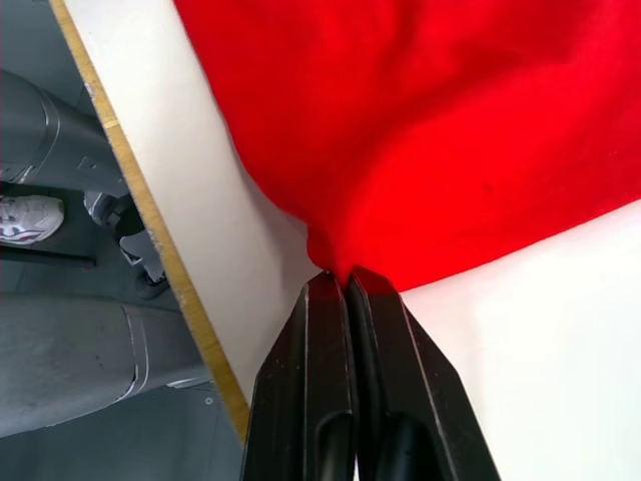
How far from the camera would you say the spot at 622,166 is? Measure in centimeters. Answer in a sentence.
Its depth is about 12.7 centimeters.

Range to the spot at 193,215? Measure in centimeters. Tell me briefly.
Maybe 12.9 centimeters.

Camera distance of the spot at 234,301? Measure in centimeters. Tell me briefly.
Depth: 11.7 centimeters.

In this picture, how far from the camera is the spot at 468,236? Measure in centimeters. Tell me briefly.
Estimated at 11.7 centimeters.

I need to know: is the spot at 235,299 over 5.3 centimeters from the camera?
yes

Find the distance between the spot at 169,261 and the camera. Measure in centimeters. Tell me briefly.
Approximately 12.3 centimeters.

